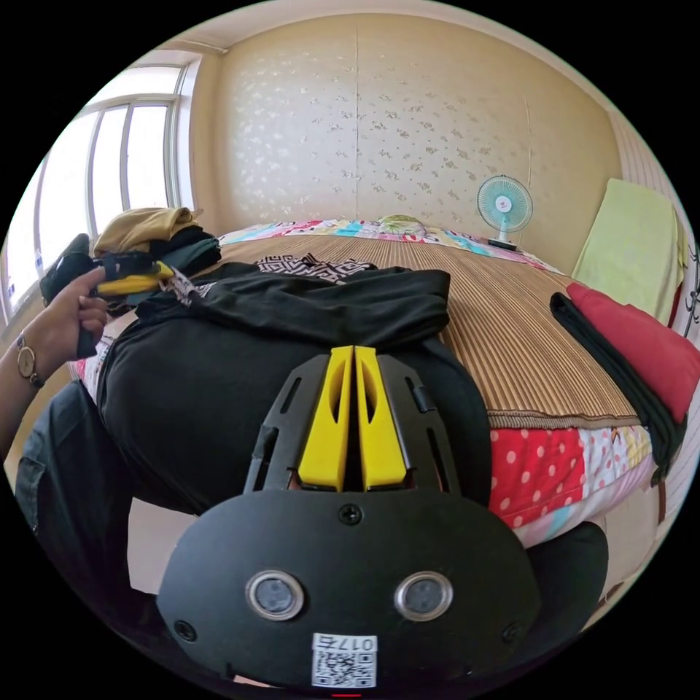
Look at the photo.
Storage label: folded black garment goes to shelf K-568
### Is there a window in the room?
Yes, there is a window on the left side.

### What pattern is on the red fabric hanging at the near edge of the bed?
White polka dots

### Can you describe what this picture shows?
A wide fisheye view of a bedroom shows a black and yellow gripper in front of a bed with clothes piled on it, with a hand at the left and a fan near the far wall.

### Looking at this photo, what's the depth of the bed @ 525,342?
22.1 centimeters

### Does the gap between the lens and point 239,233 exceed 220 centimeters? Answer yes or no.
no

### I'd like to know how much farther point 219,194 is than point 362,254 from where the camera is.
77.3 centimeters

### What's the depth of the fan @ 504,204 in this frame?
85.9 centimeters

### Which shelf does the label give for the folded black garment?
The label gives shelf K-568.

